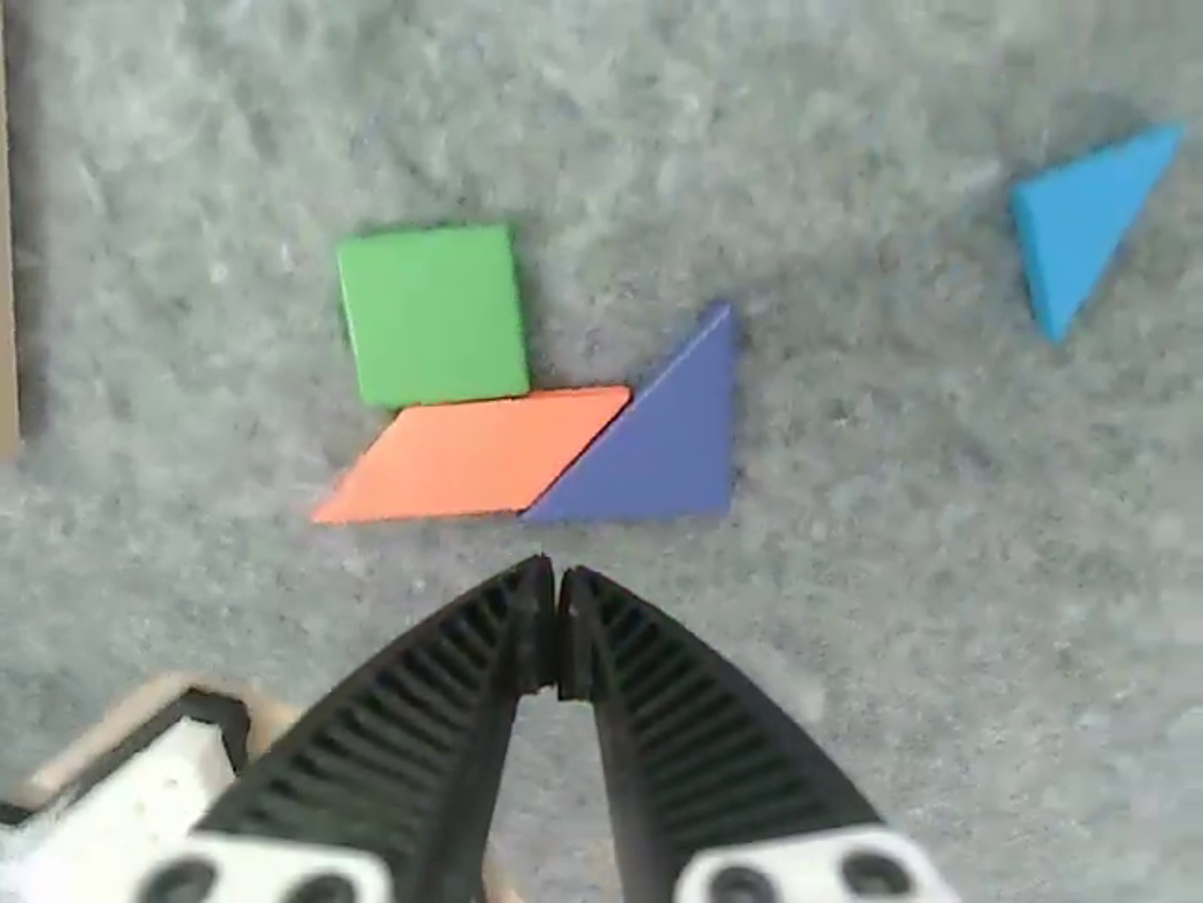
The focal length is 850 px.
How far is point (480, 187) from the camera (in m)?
0.178
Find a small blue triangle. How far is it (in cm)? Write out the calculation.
Location: (1085, 219)
Opposite edges: (1023, 178), (1121, 238)
Size in pixels = √((1121 − 1023)² + (238 − 178)²) = 115 px
True size ≈ 2.5 cm
Depth = focal length × true size / size in pixels = 850 × 2.5 / 115 = 18.5 cm
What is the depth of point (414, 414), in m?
0.182
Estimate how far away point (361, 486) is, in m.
0.187
